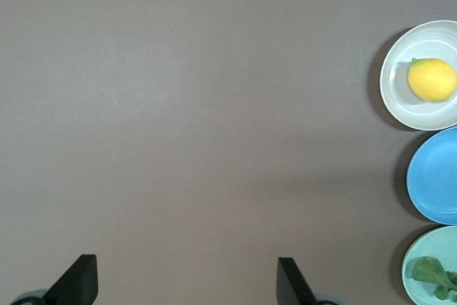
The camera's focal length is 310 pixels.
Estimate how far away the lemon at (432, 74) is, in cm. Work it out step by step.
Real size: about 7.4 cm
Edge pixels: (432, 58), (432, 101)
Apparent size = 101 - 58 = 43 px
Depth = focal length * real size / apparent size = 310 * 7.4 / 43 = 53.3 cm
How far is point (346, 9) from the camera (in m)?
0.57
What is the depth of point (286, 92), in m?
0.60
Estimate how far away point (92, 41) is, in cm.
60.2
